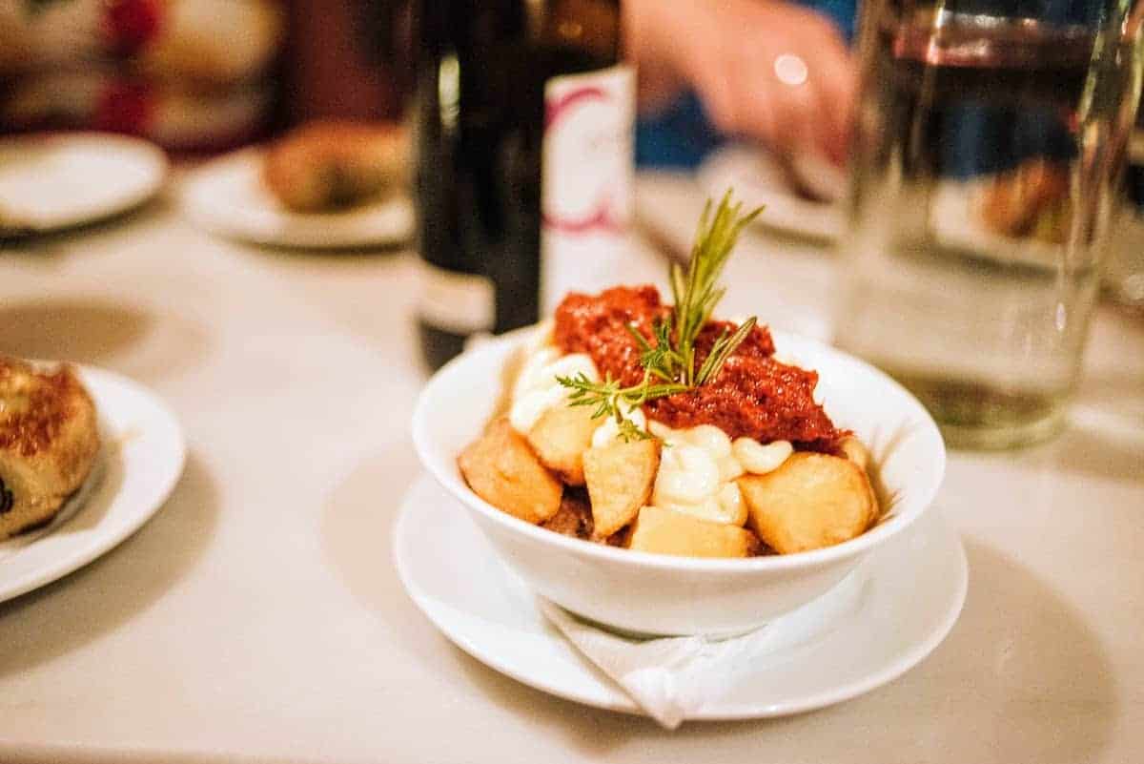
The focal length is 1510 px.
1. What's the distance from my viewpoint to the white cloth napkin @ (697, 659)? Round it. Answer in a sentence.
The camera is separated from the white cloth napkin @ (697, 659) by 0.39 metres.
2. Need to know if the white ceramic bowl @ (687, 579) is further from the camera than the baked pastry on plate @ (336, 165). Write 1 for yes and 0 for no.
0
3. i need the depth for the spot at (745, 383)
Round it. Answer in a sentence.
The distance from the camera to the spot at (745, 383) is 0.41 metres.
4. Give me the direct distance from the white cloth napkin @ (697, 659) to the golden potato cube @ (808, 503). Round it. Answer in a sentence.
Going straight from the white cloth napkin @ (697, 659) to the golden potato cube @ (808, 503) covers 0.05 metres.
5. The rosemary sprig @ (675, 327) to the white ceramic bowl @ (687, 579), how far? Round it. Answer in a sentence.
A straight line from the rosemary sprig @ (675, 327) to the white ceramic bowl @ (687, 579) would be 0.10 metres long.
